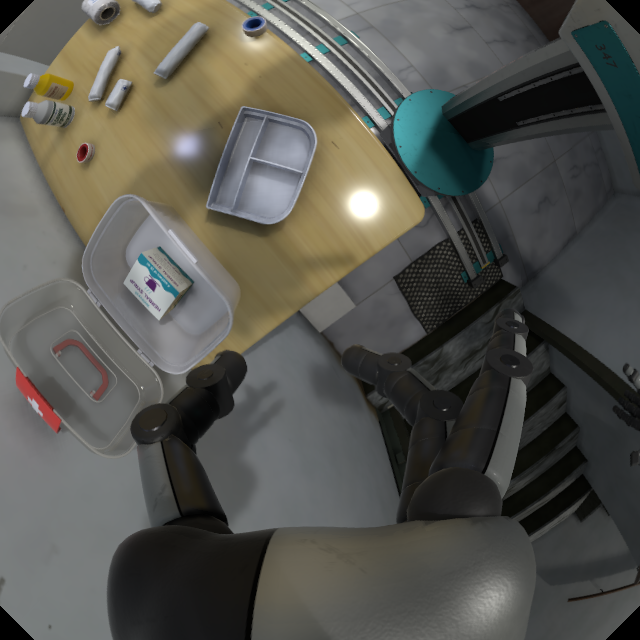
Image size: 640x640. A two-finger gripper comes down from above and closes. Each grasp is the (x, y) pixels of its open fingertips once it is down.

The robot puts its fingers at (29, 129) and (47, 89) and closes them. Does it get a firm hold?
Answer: Yes

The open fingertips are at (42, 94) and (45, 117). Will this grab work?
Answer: Yes

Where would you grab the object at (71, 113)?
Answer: [[31, 125], [49, 97]]

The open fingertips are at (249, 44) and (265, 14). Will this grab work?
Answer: Yes

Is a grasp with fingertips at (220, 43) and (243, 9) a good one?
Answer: No

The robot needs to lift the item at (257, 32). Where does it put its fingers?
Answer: [[236, 34], [274, 23]]

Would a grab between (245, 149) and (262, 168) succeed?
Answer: No

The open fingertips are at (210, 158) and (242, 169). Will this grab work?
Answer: Yes

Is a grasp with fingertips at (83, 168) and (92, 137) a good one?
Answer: Yes

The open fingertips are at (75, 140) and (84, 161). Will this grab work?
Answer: No

